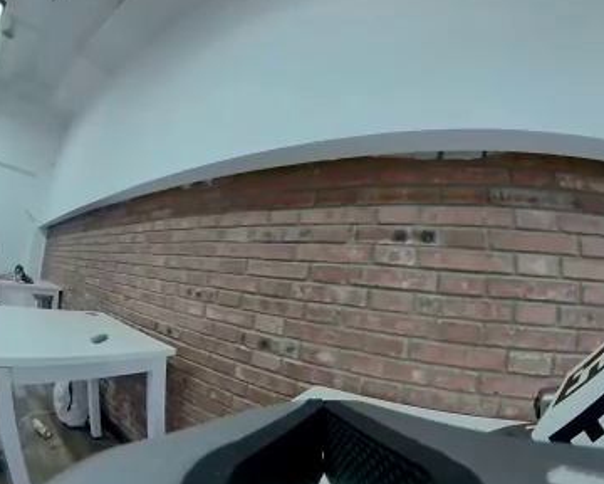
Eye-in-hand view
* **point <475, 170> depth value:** 56 centimetres.
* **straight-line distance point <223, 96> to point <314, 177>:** 48 centimetres.
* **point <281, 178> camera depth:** 83 centimetres.
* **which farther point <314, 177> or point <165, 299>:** Point <165, 299>.
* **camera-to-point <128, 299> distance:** 111 centimetres.
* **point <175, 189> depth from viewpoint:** 110 centimetres.
